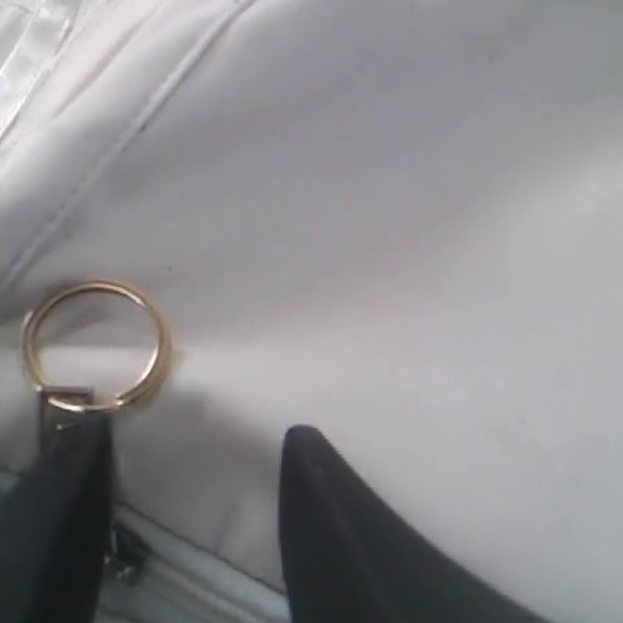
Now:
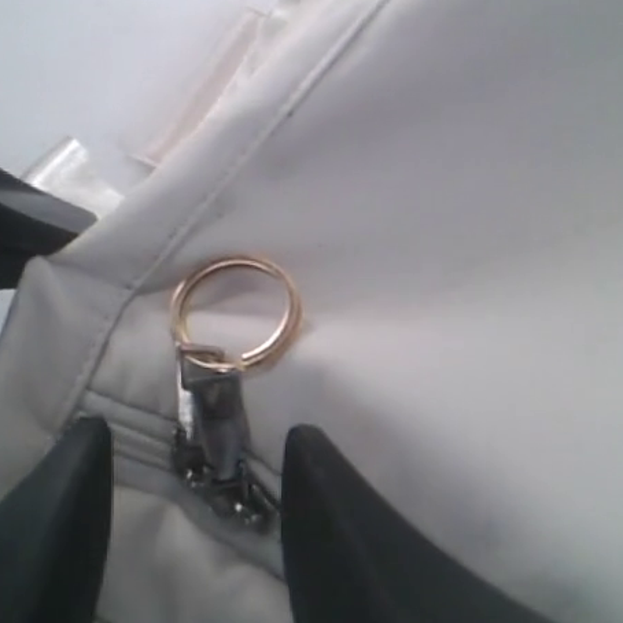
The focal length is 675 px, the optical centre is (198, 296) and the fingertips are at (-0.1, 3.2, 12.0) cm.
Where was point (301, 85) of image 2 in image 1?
[153, 97]
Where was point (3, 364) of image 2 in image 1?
out of view
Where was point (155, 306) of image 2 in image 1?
out of view
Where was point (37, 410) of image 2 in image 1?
out of view
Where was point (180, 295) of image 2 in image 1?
[28, 329]
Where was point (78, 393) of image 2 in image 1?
out of view
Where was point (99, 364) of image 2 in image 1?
out of view
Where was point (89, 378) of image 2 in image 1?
out of view
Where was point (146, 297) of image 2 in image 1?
out of view
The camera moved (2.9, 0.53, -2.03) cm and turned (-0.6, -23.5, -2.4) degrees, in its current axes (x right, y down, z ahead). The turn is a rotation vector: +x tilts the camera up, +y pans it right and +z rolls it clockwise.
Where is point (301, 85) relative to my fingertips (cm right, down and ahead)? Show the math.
Match in image 1: (153, 97)
Lens distortion: small
Corrected for the turn = (153, 97) rotated by (0.6, 23.5, 2.4) degrees = (449, 81)
Disparity in x = 449 - 301 = 148 px
Pixels from centre = 449 - 198 = 251 px
Depth = (focal length × move right - pixels from centre × move ahead) / disparity = (675 × 2.9 - 251 × (-2.03)) / 148 = (1957.5 - (-509.53)) / 148 = 2467.03 / 148 = 16.7 cm
Right of the camera = (x - centre x) × depth / focal length = (301 - 198) × 16.7 / 675 = 2.5 cm
Down from the camera = (y - centre y) × depth / focal length = (85 - 296) × 16.7 / 675 = -5.2 cm
From the fingertips = (right, down, depth) - fingertips = (2.5, -5.2, 16.7) - (-0.1, 3.2, 12.0) = (2.6, -8.4, 4.7) cm
Is that point where the fingertips would close? no
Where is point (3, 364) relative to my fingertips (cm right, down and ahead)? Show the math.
Match in image 1: out of view, so can't triangulate
Depth ≈ 16.2 cm
Right of the camera = (x - centre x) × depth / focal length = (3 - 198) × 16.2 / 675 = -4.7 cm
Down from the camera = (y - centre y) × depth / focal length = (364 - 296) × 16.2 / 675 = 1.6 cm
From the fingertips = (right, down, depth) - fingertips = (-4.7, 1.6, 16.2) - (-0.1, 3.2, 12.0) = (-4.6, -1.6, 4.2) cm
Is that point where the fingertips would close? no
